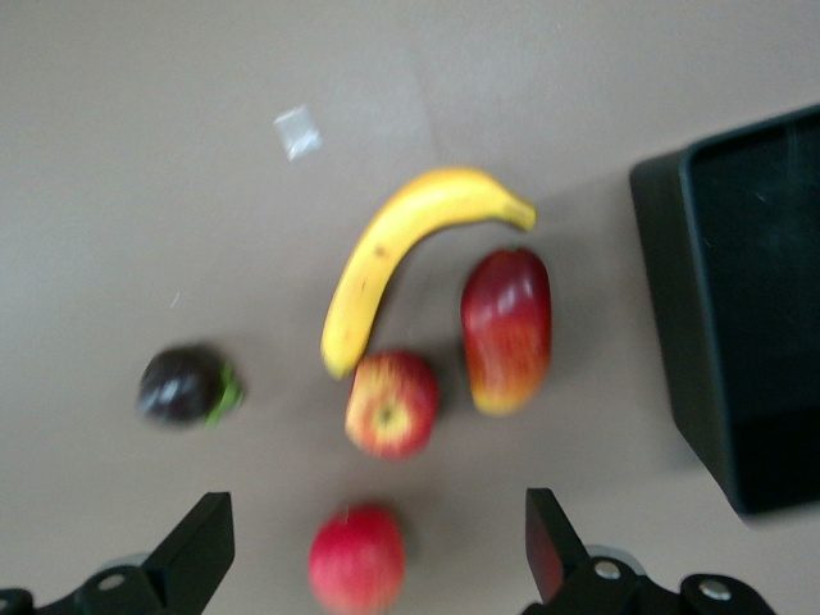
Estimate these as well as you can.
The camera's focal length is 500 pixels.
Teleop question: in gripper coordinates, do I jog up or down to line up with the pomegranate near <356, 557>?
Move the gripper down.
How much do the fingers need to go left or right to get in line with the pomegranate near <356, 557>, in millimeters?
I'd say 34 mm left.
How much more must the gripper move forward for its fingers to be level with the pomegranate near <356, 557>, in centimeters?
The pomegranate near <356, 557>: 20.3 cm.
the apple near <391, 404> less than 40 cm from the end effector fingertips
yes
